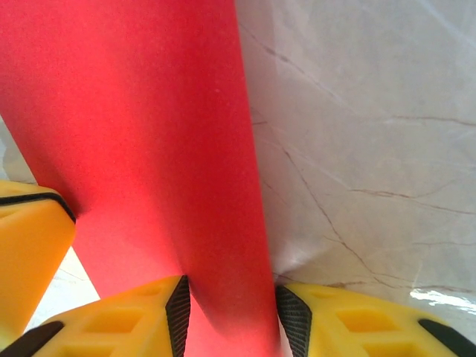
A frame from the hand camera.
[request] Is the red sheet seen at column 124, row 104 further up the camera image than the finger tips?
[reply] yes
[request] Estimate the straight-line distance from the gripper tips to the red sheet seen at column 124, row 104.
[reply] 6.4 centimeters
